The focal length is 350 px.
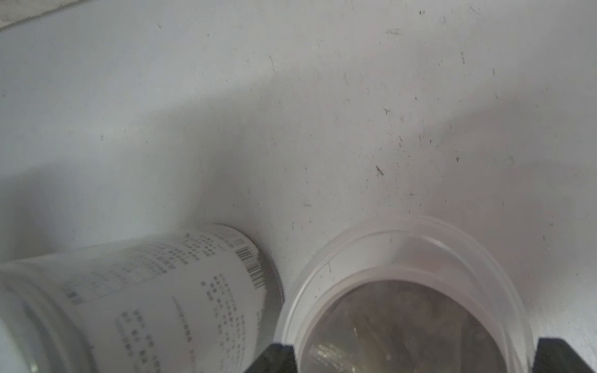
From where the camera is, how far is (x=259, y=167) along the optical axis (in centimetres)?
19.4

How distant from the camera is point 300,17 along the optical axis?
7.00 inches

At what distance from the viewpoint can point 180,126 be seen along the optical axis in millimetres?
218

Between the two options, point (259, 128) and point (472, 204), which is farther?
point (259, 128)

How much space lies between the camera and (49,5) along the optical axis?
0.17 m

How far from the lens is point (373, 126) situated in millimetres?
162

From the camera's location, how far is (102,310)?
129 millimetres

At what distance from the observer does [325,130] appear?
174 millimetres

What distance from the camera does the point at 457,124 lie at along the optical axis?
143mm

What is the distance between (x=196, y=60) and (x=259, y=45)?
4.1 centimetres

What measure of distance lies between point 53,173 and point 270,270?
0.536 ft

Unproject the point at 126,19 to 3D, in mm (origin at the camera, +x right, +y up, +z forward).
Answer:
(-98, 93, 234)

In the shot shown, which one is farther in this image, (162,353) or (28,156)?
(28,156)

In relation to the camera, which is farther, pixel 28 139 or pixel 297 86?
pixel 28 139

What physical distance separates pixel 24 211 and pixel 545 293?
0.31 metres

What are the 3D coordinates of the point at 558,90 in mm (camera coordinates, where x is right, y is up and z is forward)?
(106, 36, 121)

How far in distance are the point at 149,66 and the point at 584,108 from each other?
0.749ft

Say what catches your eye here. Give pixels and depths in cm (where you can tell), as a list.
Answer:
- white-lidded clear jar (92, 341)
- white table (572, 97): 11.9 cm
- short clear plastic tub (404, 291)
